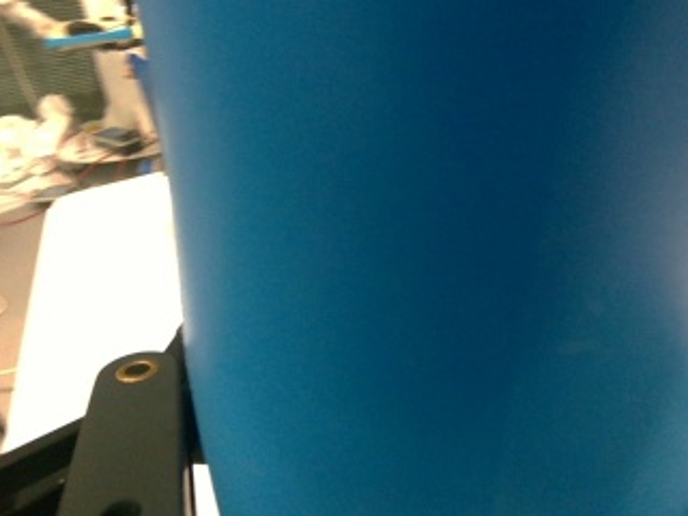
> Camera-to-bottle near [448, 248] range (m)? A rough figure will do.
The camera sees the bottle near [448, 248] at a depth of 0.04 m.
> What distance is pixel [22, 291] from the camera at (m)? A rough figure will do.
From where the picture was taken, pixel [22, 291] is about 1.62 m away.
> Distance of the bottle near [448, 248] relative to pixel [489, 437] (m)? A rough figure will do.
The estimated distance from the bottle near [448, 248] to pixel [489, 437] is 0.02 m.
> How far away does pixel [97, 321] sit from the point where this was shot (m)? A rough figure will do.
From the lens, pixel [97, 321] is about 0.35 m away.
